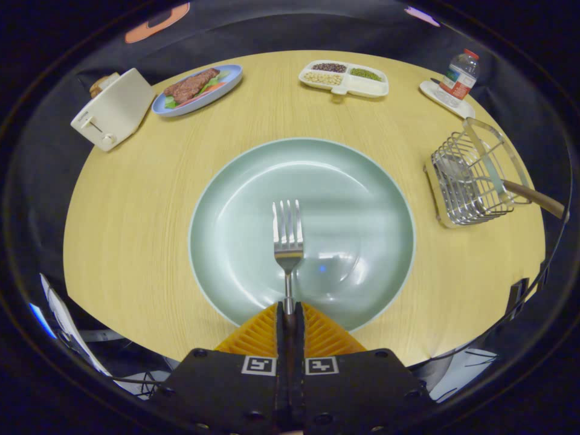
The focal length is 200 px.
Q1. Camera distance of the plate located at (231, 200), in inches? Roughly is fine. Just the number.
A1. 7

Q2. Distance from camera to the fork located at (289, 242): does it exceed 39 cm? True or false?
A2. False

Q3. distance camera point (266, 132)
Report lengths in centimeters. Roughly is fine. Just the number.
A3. 23

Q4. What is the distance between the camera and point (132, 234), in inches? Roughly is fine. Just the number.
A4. 8

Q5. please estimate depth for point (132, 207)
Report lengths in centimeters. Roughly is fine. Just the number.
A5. 21

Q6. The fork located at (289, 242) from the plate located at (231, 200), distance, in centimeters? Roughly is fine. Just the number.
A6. 7

